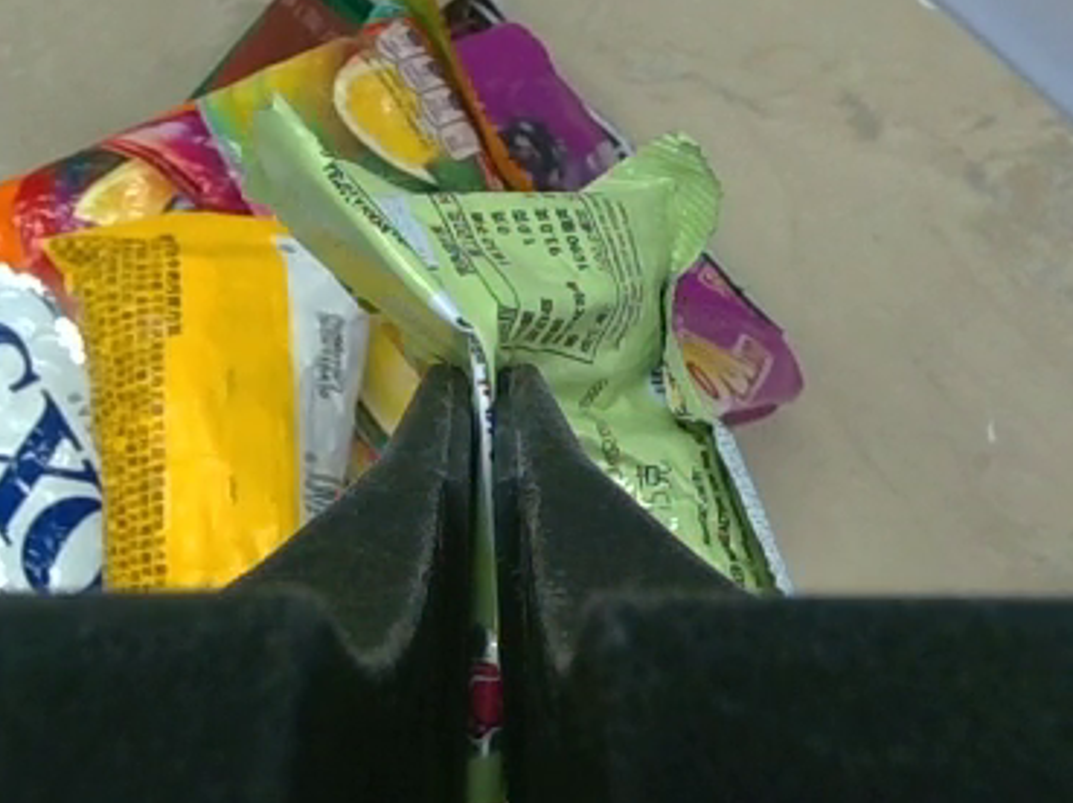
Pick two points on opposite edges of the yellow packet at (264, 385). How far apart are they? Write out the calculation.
Real span: about 4.5 cm
Edges: (94, 416), (360, 369)
Apparent span = sqrt((360 - 94)^2 + (416 - 369)^2) = 270 px
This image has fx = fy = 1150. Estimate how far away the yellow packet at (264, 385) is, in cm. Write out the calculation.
Distance from the camera = focal length * real span / apparent span = 1150 * 4.5 / 270 = 19.2 cm
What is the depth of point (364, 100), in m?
0.24
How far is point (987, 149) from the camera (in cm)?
48.0
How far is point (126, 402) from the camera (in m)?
0.18
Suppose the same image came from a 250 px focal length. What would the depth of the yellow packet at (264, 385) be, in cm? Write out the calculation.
Distance from the camera = focal length * real span / apparent span = 250 * 4.5 / 270 = 4.2 cm
